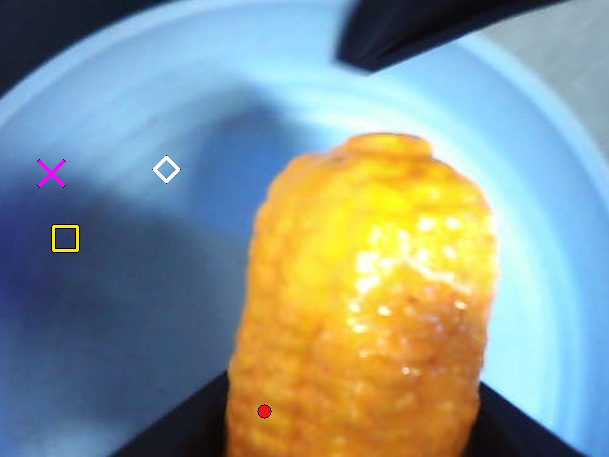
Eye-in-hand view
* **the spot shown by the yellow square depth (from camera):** 6.1in
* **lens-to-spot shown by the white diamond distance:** 6.9in
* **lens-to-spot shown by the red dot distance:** 3.4in
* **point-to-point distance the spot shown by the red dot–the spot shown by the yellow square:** 3.6in
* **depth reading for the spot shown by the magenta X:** 6.2in
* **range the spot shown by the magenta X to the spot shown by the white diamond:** 1.2in
